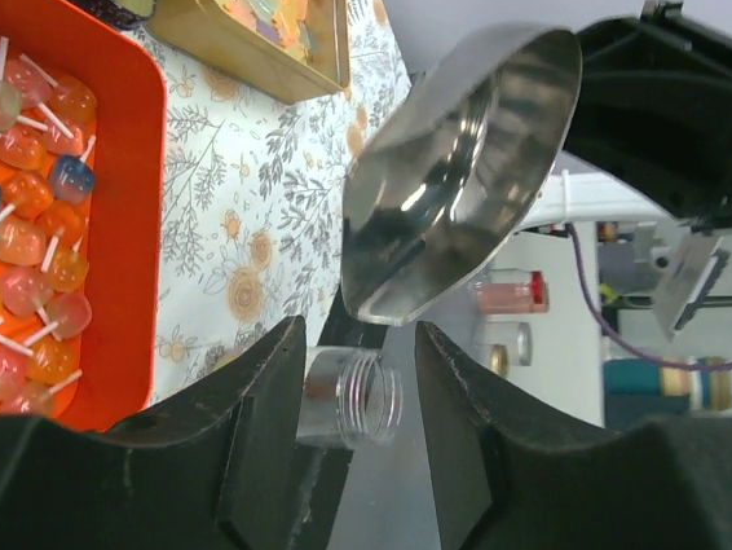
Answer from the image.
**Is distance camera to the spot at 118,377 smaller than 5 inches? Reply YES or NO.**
NO

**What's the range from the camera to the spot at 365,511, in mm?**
Its depth is about 549 millimetres.

